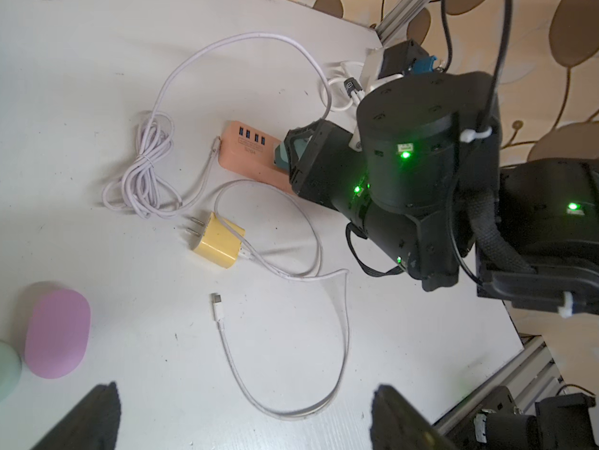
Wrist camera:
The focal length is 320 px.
Query: Determine the distance from point x=330, y=353 to the free plug at pixel x=218, y=305. (Unit: cm)
Result: 15.0
Query: For this image, determine the depth of the free plug at pixel x=218, y=305. (Unit: cm)
Result: 31.3
Query: How far is point x=142, y=353 from where the picture was taken, in cm?
Result: 26.0
Query: Out of point x=389, y=441 and point x=65, y=91, which is closer in?
Result: point x=389, y=441
Query: How far is point x=89, y=379 from me, looking through this camera, in cm?
Result: 23.0
Query: Find the depth of point x=558, y=361. (Unit: cm)
Result: 70.2
Query: How much greater is the camera distance to point x=533, y=418 than to point x=330, y=353, in cm?
Result: 6.2
Query: Checking: how far is point x=558, y=361 from point x=142, y=353, in cm?
Result: 77.1
